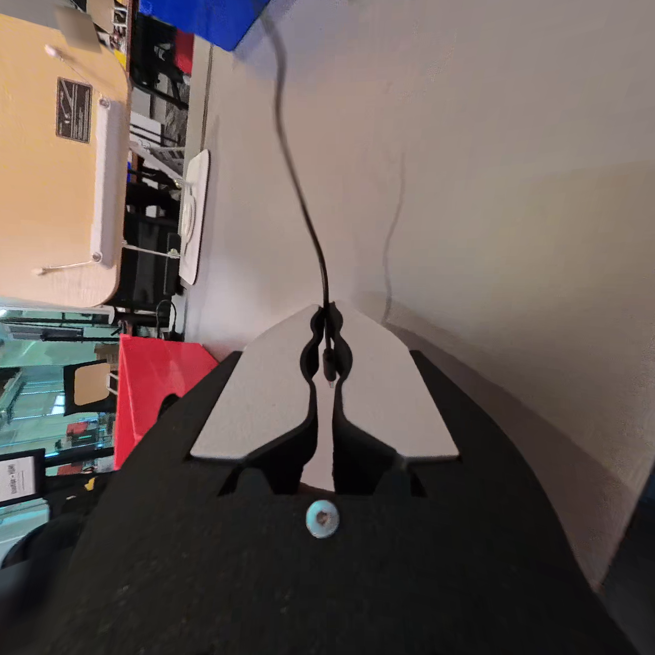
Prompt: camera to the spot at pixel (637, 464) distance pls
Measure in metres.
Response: The depth is 0.079 metres.

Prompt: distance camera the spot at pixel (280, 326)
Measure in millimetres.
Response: 107 millimetres.

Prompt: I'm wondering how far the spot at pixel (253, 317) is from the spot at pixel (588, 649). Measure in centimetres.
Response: Estimated: 28.3 centimetres.

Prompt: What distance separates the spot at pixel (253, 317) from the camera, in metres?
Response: 0.291 metres.

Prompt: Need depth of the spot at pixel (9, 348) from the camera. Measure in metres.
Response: Around 4.781 metres.

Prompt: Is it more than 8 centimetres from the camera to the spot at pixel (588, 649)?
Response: no

